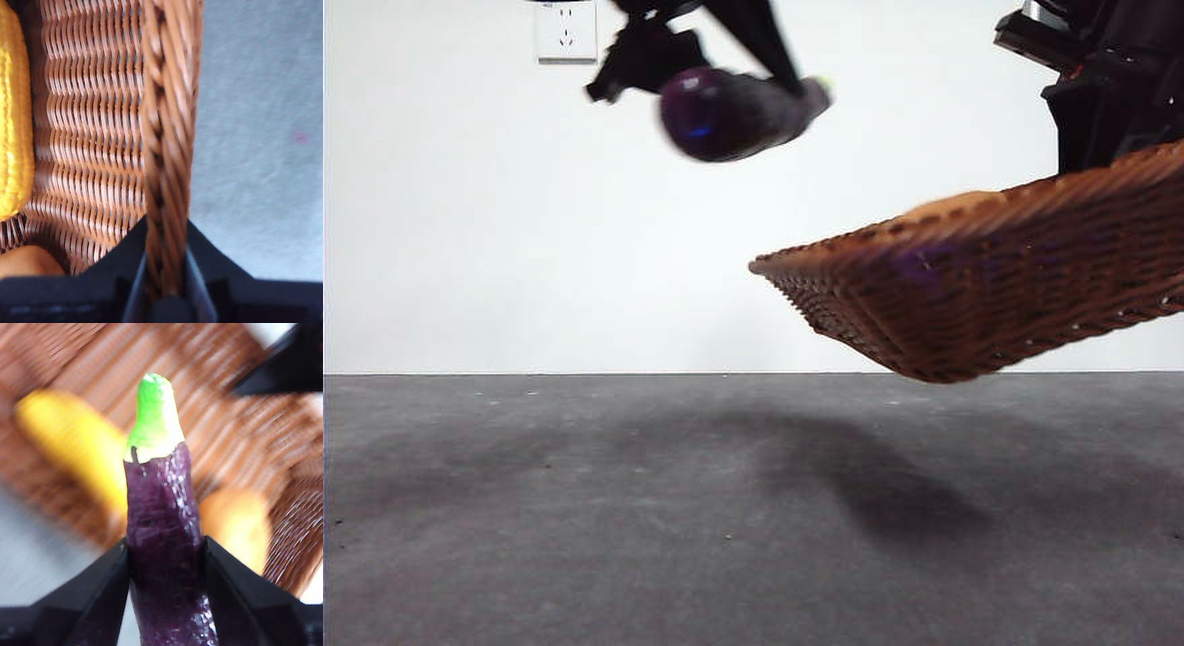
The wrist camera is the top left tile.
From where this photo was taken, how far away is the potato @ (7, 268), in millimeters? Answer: About 203 millimeters.
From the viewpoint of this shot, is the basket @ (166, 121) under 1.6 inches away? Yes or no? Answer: No.
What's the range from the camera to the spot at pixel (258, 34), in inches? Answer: About 10 inches.
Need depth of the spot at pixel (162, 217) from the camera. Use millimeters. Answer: About 95 millimeters.
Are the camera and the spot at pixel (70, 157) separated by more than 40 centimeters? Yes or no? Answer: No.
